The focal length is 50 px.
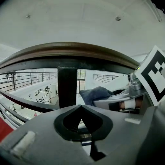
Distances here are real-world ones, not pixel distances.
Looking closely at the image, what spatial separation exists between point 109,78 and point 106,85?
9.561 ft

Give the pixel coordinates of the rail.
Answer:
(73, 51)

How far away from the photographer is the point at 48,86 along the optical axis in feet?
22.751

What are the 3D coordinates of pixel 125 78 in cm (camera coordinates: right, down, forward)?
(207.0, -18.2, 194.3)

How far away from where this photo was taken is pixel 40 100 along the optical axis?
323.3cm

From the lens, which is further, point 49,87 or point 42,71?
point 49,87

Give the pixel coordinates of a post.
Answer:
(67, 87)

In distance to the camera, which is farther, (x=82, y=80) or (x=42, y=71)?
(x=82, y=80)

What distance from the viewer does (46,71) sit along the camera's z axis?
14.411ft

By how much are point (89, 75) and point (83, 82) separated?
140.8 cm

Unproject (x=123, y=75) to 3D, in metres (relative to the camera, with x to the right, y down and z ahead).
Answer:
(1.967, -0.301, 1.922)

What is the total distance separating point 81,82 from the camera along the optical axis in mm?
8096

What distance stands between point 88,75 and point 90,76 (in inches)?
15.65

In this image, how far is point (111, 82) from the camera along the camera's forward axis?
1865 millimetres

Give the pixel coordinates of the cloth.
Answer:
(97, 93)

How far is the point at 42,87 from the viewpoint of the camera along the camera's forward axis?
3.202m

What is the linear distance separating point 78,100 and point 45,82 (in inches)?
144.72

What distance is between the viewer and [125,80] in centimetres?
195.4

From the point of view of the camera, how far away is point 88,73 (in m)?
7.969
